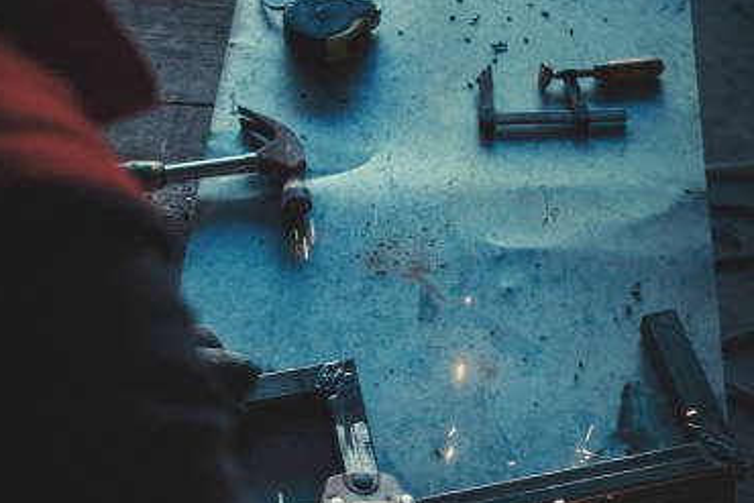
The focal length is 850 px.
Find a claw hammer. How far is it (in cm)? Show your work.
Position in the image: (261, 161)
Opposite edges: (125, 163), (304, 165)
Size in the image = sqrt((304 - 125)**2 + (165 - 163)**2) = 179 px
Physical size ~ 18.3 cm
Depth = focal length * physical size / size in the image = 850 * 18.3 / 179 = 86.9 cm
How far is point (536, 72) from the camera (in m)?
0.97
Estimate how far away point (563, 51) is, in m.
0.99
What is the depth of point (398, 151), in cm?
91.1
